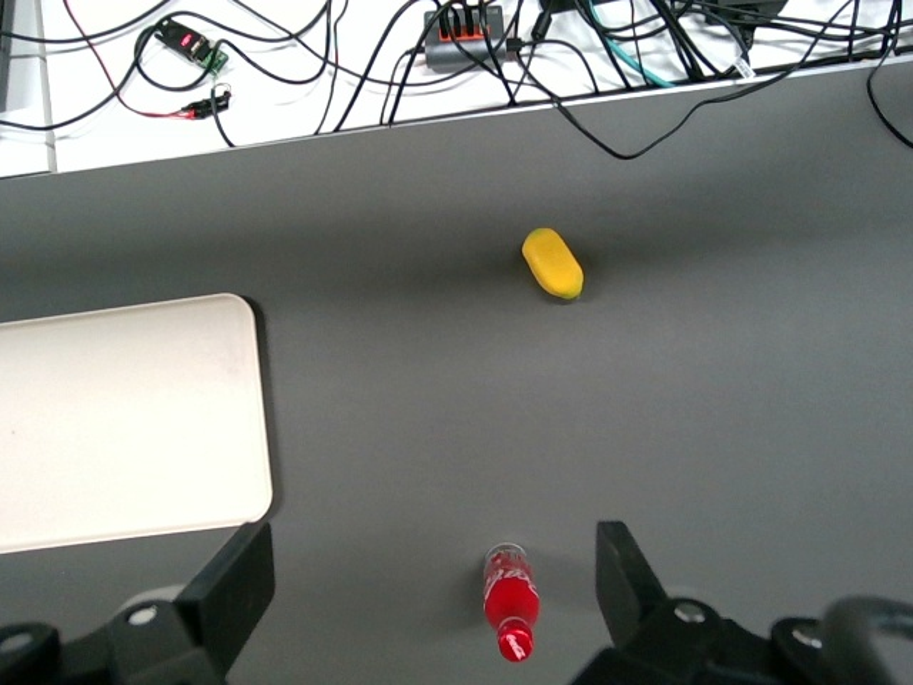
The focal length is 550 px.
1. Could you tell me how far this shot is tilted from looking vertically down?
5 deg
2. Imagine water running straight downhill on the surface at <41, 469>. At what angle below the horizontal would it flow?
1 deg
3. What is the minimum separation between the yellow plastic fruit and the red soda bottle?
27.6 centimetres
